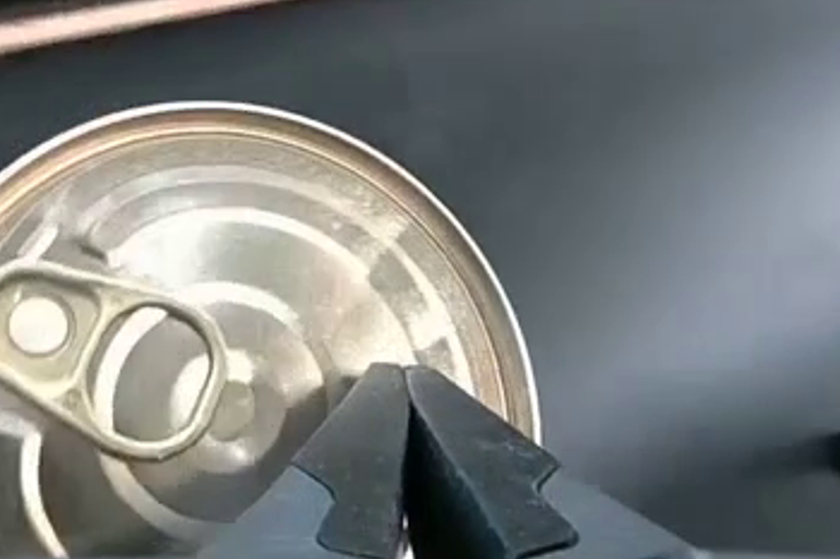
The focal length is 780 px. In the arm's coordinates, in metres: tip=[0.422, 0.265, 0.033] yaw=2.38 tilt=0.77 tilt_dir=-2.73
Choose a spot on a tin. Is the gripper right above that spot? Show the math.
Tin: at (200, 361)
Where the gripper would land: (314, 442)
Offset right in the image ≈ -0.027 m
Offset up in the image ≈ 0.007 m
Image right, in the arm's axes = (cos(yaw), sin(yaw)) = (cos(2.38), sin(2.38)) = (-0.724, 0.690)
Image up, in the arm's axes = (-sin(yaw), cos(yaw)) = (-0.690, -0.724)
Move = offset right * image right + offset up * image up = -0.027 * (-0.724, 0.690) + 0.007 * (-0.690, -0.724) = (0.015, -0.024) m
Goal = tip + move = (0.422, 0.265) + (0.015, -0.024) = (0.437, 0.241) m
Distance to move = sqrt(0.015^2 + (-0.024)^2) = 0.028 m
Lined up (within 0.02 m)? 0.028 >= 0.02, so no
